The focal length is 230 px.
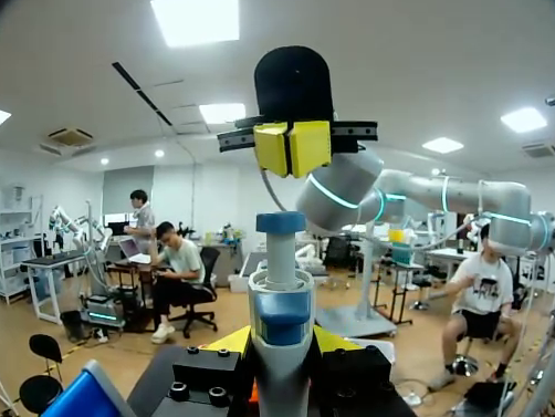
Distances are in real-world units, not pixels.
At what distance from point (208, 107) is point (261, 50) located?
1.25 meters

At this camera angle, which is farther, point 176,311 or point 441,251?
point 441,251

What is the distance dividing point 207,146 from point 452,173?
5583 millimetres

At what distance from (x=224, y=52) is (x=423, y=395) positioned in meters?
3.13

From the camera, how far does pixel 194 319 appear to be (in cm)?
222.2

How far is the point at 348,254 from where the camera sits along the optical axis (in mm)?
4049

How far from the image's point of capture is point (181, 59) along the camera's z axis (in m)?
1.69

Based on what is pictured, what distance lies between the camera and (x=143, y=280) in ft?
8.04

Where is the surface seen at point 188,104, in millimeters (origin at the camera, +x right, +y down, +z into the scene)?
(-1116, -1355, 2639)

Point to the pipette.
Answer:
(280, 330)

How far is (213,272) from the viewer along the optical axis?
385.5 cm

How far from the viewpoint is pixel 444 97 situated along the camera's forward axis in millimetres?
1996

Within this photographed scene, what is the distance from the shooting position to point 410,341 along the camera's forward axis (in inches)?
72.81

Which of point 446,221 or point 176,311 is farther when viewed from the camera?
point 446,221

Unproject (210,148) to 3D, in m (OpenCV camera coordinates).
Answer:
(-1.283, -1.181, 4.336)

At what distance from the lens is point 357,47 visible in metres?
1.56

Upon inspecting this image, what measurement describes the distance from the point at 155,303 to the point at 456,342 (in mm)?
2632

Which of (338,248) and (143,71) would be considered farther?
(338,248)
